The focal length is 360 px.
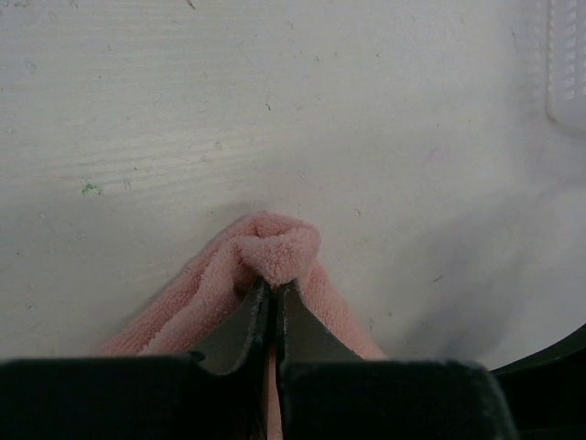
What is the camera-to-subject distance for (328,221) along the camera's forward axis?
0.191m

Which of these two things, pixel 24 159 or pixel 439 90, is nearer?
pixel 24 159

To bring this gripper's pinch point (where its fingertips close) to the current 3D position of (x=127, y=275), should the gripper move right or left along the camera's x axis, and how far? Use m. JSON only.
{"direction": "left", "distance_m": 0.060}

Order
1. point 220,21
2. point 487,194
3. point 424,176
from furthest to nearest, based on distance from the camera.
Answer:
1. point 487,194
2. point 424,176
3. point 220,21

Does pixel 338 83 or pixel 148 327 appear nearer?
pixel 148 327

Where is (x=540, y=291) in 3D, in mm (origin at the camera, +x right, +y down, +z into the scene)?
(212, 60, 310)

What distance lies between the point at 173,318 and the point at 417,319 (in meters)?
0.156

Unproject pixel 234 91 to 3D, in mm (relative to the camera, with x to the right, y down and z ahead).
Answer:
(-29, -60, 163)

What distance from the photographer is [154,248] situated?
0.479 ft

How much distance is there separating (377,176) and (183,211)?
0.113 meters

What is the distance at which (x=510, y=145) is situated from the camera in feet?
0.919

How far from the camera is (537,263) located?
0.305 meters

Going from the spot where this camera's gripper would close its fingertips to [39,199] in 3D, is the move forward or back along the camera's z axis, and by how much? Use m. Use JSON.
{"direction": "back", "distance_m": 0.022}

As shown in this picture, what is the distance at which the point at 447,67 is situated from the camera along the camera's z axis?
239 mm

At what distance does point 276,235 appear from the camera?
0.158 m

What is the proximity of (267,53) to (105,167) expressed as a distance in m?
0.091

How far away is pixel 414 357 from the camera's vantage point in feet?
0.745

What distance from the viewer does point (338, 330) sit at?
0.172 meters

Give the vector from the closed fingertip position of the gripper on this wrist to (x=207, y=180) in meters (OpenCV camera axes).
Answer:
(-0.032, -0.043, 0.009)

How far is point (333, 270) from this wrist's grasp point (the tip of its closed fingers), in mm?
52

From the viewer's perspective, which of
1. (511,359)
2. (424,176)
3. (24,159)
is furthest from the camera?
(511,359)

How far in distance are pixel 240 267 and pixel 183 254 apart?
2.8 cm

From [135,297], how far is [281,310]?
0.071 metres

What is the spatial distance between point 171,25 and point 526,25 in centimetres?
28.9

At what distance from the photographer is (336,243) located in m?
0.194

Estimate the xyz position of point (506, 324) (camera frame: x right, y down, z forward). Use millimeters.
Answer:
(166, 81, 282)

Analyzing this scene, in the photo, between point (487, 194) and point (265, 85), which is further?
point (487, 194)
